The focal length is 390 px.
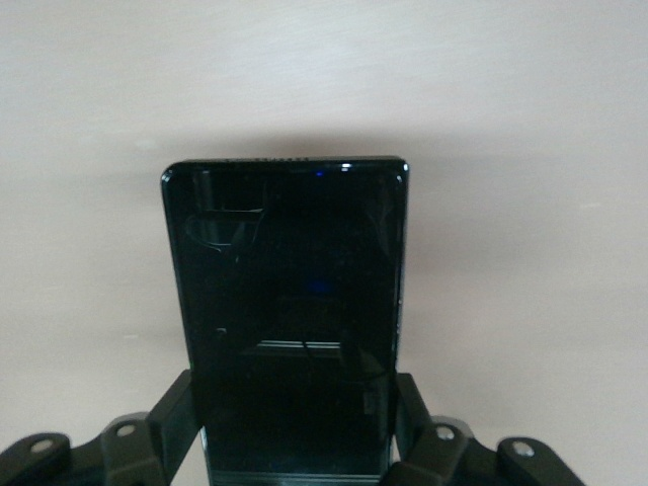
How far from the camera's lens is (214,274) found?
118 mm

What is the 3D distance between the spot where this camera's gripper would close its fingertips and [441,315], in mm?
88

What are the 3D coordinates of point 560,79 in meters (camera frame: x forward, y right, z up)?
(0.169, 0.102, 0.072)

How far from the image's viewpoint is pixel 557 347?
214 millimetres

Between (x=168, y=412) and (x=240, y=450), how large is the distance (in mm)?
34

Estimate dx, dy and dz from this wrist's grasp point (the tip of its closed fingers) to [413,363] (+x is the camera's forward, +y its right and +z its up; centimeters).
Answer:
(5.5, 5.9, -0.7)

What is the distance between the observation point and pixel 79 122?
17.8 centimetres

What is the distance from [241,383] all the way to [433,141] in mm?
130

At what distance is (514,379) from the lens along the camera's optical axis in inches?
8.69

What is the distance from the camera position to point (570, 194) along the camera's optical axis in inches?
7.33

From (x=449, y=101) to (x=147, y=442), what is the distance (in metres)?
0.170

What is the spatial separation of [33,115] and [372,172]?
0.167 meters

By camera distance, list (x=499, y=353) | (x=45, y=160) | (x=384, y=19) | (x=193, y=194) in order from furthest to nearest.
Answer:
(x=499, y=353) → (x=45, y=160) → (x=384, y=19) → (x=193, y=194)

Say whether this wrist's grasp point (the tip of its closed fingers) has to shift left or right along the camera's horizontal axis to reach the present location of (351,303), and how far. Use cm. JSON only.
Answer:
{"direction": "right", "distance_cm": 1.9}

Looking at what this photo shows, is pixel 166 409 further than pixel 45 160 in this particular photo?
No

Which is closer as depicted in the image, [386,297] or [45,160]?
[386,297]

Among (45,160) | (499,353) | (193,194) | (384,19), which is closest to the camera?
(193,194)

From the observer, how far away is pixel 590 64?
167 millimetres

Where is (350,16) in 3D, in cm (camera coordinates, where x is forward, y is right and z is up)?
(16.2, 1.0, 9.5)

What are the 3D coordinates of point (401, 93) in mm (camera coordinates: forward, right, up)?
(172, 33, 67)

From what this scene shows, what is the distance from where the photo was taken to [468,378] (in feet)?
0.726

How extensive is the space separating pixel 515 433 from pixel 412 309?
0.356 feet

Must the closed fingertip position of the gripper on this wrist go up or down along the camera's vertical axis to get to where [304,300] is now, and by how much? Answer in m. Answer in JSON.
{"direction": "up", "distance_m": 0.043}

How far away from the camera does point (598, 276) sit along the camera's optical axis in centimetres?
19.9

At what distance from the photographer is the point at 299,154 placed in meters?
0.182
